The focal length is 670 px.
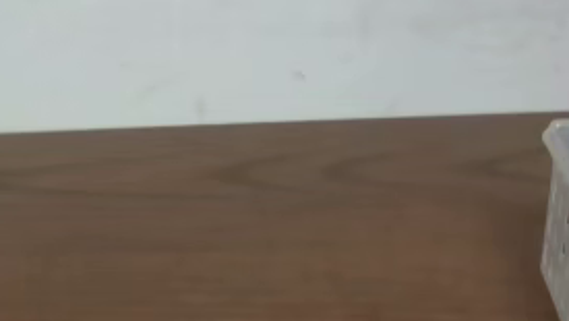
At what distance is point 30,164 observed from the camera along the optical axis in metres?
0.56

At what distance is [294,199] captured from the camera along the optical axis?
492 mm

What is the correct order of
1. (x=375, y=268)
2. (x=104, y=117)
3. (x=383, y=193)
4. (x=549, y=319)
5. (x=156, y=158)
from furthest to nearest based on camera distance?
(x=104, y=117)
(x=156, y=158)
(x=383, y=193)
(x=375, y=268)
(x=549, y=319)

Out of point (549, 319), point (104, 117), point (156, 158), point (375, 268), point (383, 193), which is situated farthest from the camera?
point (104, 117)

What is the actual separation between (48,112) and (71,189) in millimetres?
125

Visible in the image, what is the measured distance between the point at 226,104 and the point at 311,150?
97mm

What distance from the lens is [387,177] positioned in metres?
0.52

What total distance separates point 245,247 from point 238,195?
0.227 feet

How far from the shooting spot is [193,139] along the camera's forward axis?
0.59 metres

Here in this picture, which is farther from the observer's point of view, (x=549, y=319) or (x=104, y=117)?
(x=104, y=117)

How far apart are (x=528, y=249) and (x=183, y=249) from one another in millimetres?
220

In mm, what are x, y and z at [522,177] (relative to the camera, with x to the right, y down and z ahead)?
(176, 14, 520)

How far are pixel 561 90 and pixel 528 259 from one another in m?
0.25

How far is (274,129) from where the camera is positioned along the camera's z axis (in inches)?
24.00

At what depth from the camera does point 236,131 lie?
0.61 meters

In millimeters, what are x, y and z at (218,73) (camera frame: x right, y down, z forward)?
(-60, -75, 601)

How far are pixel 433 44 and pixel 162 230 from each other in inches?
11.51

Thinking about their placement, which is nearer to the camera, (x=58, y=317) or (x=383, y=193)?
(x=58, y=317)

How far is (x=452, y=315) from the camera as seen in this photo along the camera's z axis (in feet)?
1.23

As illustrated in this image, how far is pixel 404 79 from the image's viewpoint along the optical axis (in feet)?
2.00

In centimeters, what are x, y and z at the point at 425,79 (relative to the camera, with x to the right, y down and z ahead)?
(12.1, -6.9, 61.2)

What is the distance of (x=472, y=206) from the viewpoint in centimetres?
48.2
